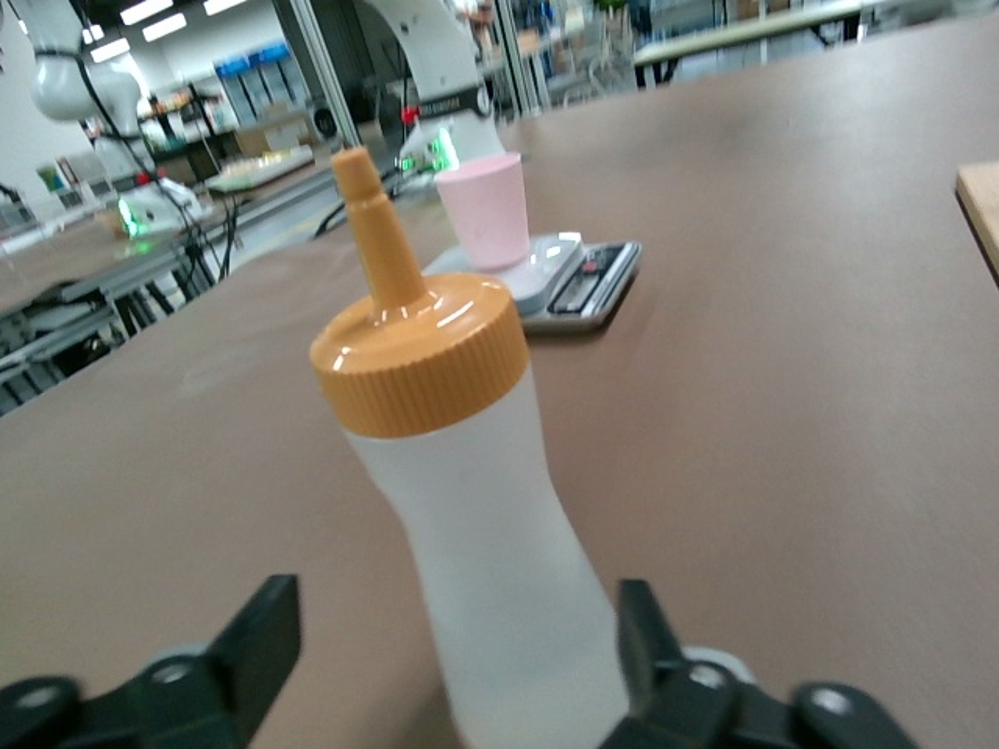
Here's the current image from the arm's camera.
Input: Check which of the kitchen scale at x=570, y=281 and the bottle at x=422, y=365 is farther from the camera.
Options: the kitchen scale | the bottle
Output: the kitchen scale
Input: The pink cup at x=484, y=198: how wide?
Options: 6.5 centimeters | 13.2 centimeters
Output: 6.5 centimeters
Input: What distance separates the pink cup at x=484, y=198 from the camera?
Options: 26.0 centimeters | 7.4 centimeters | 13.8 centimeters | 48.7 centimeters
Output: 48.7 centimeters
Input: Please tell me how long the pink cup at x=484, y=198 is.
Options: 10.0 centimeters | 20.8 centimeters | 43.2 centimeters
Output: 10.0 centimeters
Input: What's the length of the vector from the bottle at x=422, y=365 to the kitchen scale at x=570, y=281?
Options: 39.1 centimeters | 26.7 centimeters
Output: 39.1 centimeters
